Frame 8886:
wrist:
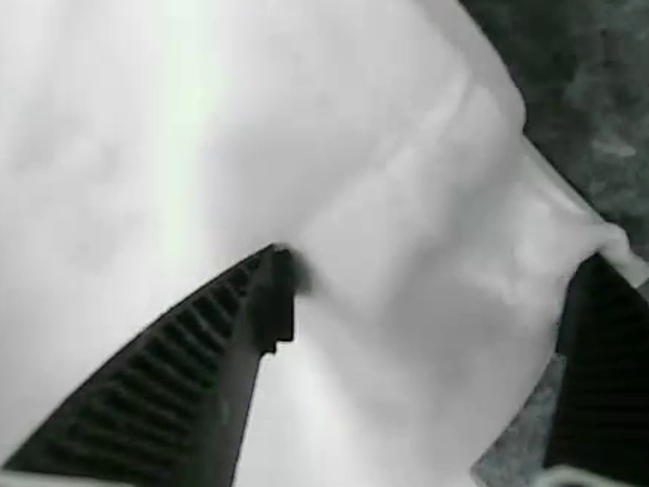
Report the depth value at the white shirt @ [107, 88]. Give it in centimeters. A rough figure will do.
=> 13 cm
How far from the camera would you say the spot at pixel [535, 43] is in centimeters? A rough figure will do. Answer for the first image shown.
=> 11 cm
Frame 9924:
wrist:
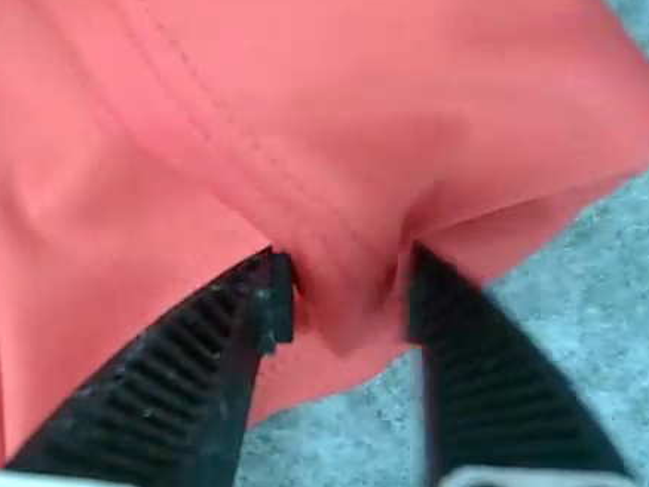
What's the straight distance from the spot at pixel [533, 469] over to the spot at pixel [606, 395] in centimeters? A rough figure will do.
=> 9 cm
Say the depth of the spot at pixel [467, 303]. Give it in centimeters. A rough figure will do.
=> 11 cm
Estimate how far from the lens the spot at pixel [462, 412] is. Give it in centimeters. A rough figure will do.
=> 9 cm
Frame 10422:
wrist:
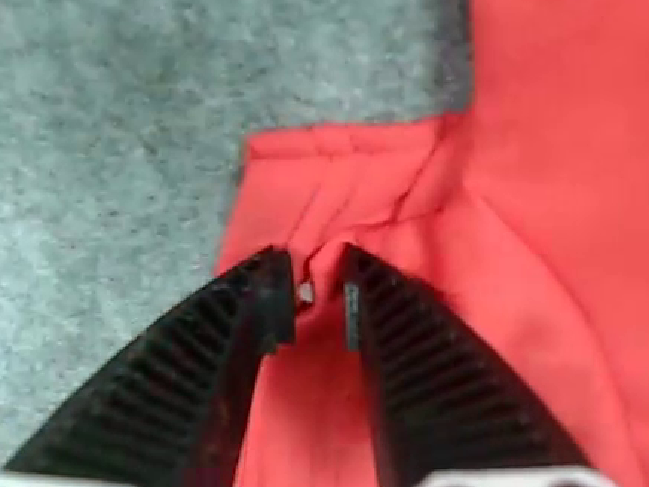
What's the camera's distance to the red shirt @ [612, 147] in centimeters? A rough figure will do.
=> 10 cm
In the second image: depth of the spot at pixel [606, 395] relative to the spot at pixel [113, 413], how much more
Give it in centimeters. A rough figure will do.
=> 7 cm
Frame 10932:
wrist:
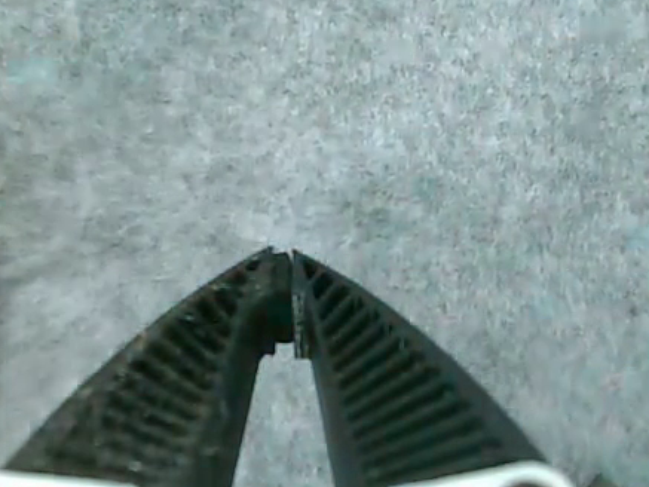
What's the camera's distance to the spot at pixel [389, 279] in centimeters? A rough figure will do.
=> 17 cm
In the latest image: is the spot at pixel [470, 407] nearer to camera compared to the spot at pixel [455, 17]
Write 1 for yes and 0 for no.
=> 1
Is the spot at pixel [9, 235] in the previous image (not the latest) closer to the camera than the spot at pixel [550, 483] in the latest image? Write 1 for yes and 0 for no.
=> 0
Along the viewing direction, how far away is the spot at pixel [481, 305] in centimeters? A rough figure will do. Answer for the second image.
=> 11 cm
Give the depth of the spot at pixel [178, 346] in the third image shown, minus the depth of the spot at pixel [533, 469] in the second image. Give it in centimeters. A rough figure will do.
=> 2 cm
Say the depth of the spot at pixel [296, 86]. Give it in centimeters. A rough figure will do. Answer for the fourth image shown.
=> 16 cm
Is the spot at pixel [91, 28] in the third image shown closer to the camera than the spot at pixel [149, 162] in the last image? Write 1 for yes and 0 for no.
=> 1
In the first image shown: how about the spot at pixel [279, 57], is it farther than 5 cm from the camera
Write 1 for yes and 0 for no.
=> 1
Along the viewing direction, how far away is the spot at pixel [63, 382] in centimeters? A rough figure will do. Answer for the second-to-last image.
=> 15 cm
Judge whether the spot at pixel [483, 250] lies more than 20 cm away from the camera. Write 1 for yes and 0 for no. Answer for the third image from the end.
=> 0
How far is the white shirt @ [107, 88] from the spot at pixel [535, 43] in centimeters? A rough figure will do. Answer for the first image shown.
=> 8 cm
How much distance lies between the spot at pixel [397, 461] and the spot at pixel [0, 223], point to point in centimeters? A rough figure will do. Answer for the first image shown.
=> 10 cm
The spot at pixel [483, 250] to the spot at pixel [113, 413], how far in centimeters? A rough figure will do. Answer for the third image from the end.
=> 8 cm
